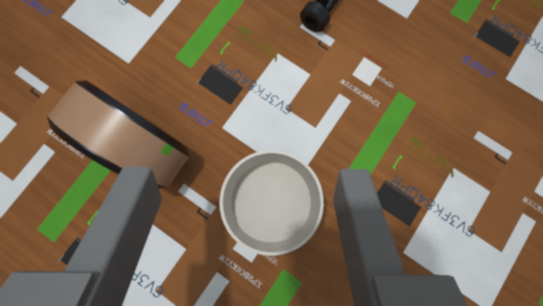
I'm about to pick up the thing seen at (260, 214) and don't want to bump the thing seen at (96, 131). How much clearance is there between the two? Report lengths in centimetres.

3.1 cm.

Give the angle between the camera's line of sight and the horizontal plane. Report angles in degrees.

81°.

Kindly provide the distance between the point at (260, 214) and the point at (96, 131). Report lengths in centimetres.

12.9 cm.

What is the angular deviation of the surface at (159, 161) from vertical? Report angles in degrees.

28°.

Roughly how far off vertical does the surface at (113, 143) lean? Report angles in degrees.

68°.

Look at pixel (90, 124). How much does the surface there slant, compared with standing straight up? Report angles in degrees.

89°.

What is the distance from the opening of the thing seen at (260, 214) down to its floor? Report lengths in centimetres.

3.8 cm.

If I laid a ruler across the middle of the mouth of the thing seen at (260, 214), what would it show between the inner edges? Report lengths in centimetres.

6.6 cm.

